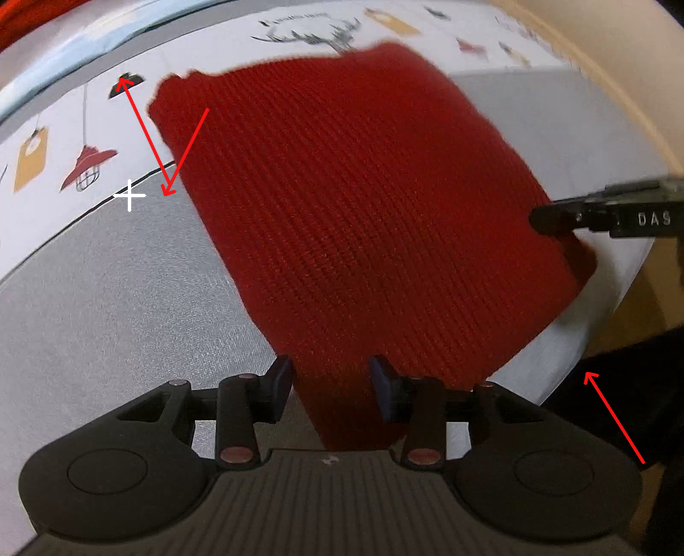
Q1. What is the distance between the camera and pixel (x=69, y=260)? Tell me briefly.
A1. The depth at pixel (x=69, y=260) is 21.4 centimetres.

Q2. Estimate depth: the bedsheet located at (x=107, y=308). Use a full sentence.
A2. Along the camera's viewing axis, the bedsheet located at (x=107, y=308) is 20.5 centimetres out.

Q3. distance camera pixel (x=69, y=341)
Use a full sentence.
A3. Relative to the camera, pixel (x=69, y=341) sits at a depth of 18.9 centimetres.

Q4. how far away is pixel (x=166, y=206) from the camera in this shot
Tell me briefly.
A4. The image puts pixel (x=166, y=206) at a depth of 24.1 centimetres.

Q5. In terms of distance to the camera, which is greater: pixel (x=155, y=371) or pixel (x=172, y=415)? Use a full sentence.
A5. Of the pair pixel (x=155, y=371) and pixel (x=172, y=415), the one farther out is pixel (x=155, y=371).

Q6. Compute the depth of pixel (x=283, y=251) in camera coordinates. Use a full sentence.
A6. Relative to the camera, pixel (x=283, y=251) sits at a depth of 16.8 centimetres.

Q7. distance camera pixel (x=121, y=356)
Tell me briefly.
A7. Pixel (x=121, y=356) sits 19.3 centimetres from the camera.

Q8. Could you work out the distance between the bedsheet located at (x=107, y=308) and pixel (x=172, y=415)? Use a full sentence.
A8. The bedsheet located at (x=107, y=308) and pixel (x=172, y=415) sit about 19.0 centimetres from each other.

